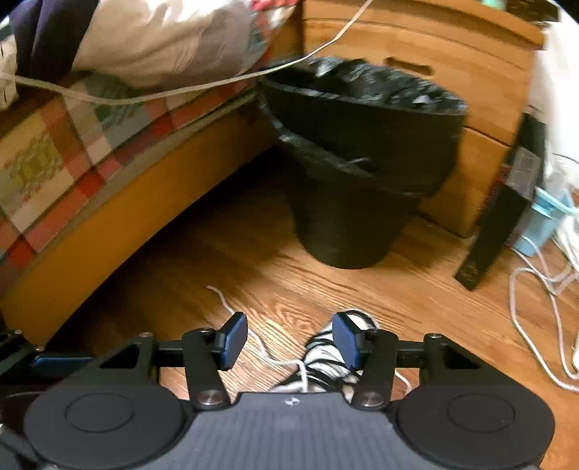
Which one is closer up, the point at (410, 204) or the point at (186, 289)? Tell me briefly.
The point at (410, 204) is the nearer one.

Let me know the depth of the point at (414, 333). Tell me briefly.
I'd estimate 37.1 cm.

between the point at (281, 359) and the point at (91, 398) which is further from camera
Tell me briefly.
the point at (281, 359)

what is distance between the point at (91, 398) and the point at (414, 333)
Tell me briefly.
Best guess: 41.6 cm.

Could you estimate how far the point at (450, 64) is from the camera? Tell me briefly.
29.6 cm from the camera.

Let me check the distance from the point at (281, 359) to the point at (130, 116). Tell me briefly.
37.6 cm

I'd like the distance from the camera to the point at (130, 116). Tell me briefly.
25.5 cm, roughly.

